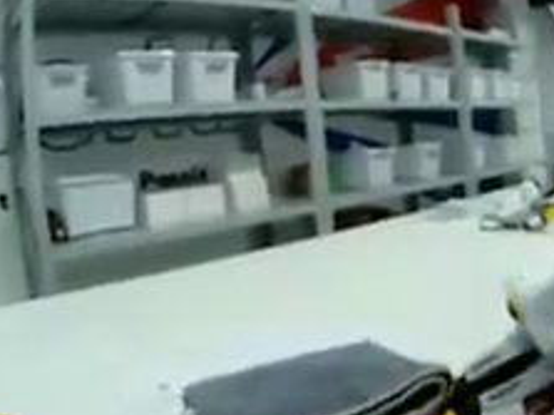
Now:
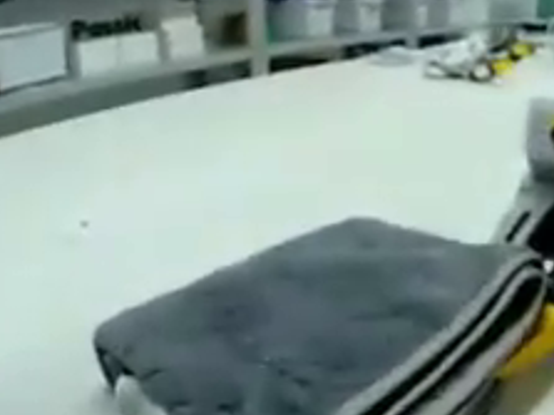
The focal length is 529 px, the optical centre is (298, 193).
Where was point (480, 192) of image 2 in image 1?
hidden
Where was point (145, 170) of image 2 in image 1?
[218, 336]
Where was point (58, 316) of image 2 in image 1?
out of view
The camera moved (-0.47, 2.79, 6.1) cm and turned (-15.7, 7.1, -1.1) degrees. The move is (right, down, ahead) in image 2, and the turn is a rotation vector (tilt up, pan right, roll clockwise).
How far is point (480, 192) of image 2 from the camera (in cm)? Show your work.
Match in image 1: hidden, so can't triangulate
Depth ≈ 52.6 cm
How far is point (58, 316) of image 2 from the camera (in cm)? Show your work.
Match in image 1: out of view, so can't triangulate
Depth ≈ 34.7 cm
